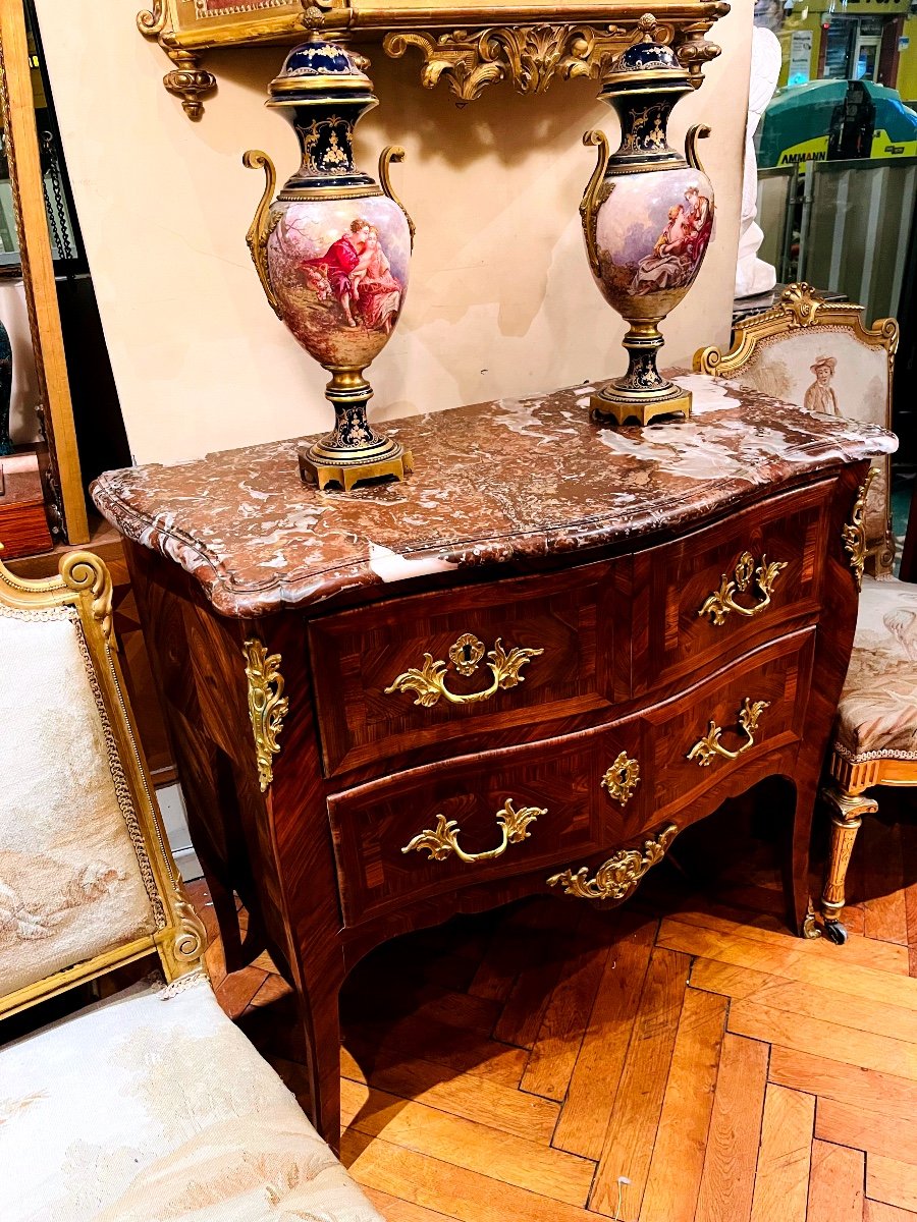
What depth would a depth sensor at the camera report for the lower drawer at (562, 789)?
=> About 200 centimeters
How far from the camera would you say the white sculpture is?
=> About 291 centimeters
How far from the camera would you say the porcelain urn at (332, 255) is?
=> About 181 centimeters
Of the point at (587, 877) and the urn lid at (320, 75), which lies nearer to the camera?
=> The urn lid at (320, 75)
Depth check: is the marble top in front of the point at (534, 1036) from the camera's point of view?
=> Yes
